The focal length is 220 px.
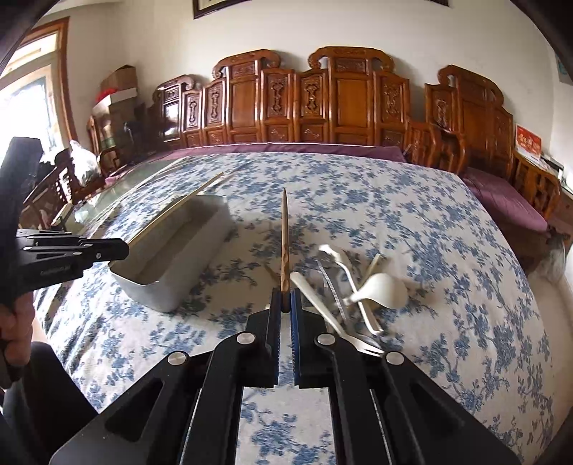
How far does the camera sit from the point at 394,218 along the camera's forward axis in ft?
1.216

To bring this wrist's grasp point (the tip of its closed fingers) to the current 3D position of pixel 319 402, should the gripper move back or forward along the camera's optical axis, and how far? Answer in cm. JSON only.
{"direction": "forward", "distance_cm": 2.9}

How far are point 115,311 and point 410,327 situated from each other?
0.392 m

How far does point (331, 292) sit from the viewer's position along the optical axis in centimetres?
25.7

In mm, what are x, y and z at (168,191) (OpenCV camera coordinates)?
(-332, -142, 555)

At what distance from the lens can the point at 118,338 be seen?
0.680 feet

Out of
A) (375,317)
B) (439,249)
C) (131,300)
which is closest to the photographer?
(375,317)

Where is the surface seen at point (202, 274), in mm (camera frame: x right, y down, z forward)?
(-118, 48, 296)

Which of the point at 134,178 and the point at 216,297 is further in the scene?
the point at 134,178

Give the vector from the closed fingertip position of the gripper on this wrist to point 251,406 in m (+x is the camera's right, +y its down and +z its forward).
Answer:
(-0.031, 0.114, 0.029)

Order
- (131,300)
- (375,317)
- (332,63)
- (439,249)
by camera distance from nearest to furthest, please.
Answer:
(375,317)
(131,300)
(439,249)
(332,63)

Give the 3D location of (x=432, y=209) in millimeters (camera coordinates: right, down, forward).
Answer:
(310, -69, 389)

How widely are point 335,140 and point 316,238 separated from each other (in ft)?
3.542

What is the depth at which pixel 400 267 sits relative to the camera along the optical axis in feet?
0.911

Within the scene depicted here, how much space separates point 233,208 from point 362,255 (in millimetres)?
268

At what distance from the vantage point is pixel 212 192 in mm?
504

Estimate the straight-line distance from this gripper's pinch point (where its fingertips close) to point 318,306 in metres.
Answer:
0.115

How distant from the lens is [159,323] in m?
0.232

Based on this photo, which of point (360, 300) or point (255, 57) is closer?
point (360, 300)

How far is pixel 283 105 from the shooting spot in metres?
1.196

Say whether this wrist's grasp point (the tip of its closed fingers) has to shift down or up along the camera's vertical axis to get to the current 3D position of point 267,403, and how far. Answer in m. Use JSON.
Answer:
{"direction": "down", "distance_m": 0.111}

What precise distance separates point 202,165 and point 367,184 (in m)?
0.539

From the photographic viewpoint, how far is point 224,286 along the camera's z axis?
0.278 m

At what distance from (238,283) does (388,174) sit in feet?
1.576

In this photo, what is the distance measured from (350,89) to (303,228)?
115.4cm

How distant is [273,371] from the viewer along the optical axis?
6.9 cm

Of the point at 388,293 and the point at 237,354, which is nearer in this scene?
the point at 237,354
